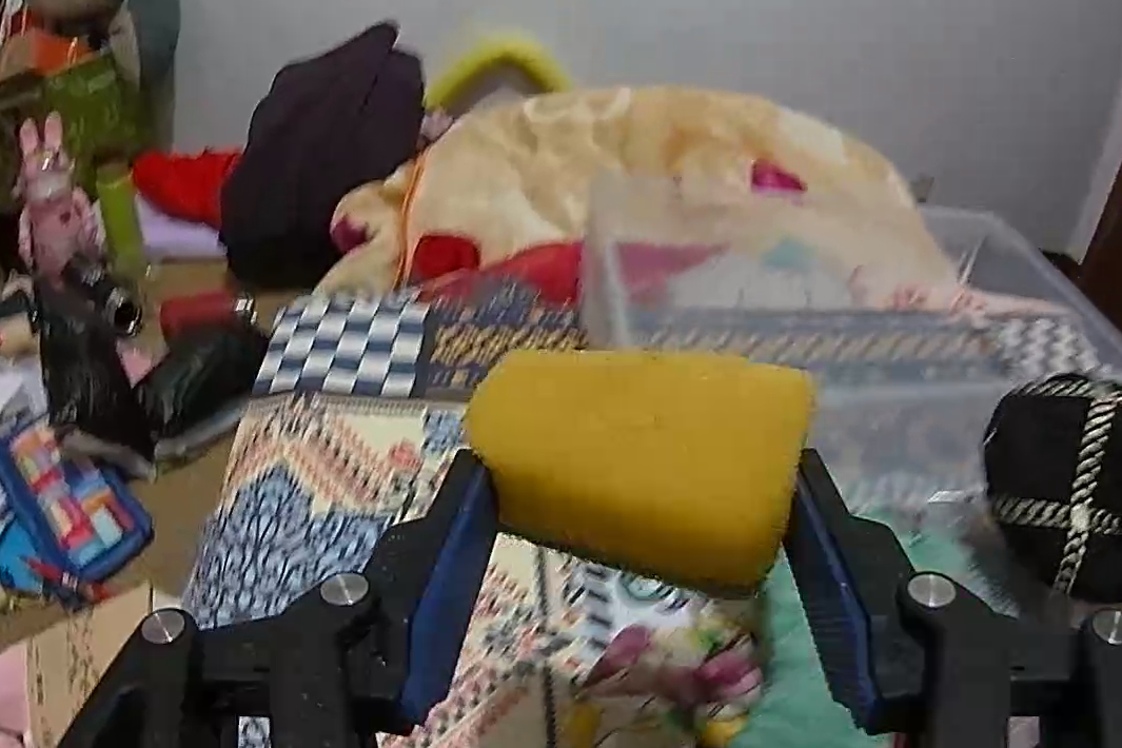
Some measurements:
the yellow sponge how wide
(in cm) roughly 3.9 centimetres
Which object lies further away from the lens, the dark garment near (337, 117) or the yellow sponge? the dark garment
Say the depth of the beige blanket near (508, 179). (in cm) roughly 78.4 centimetres
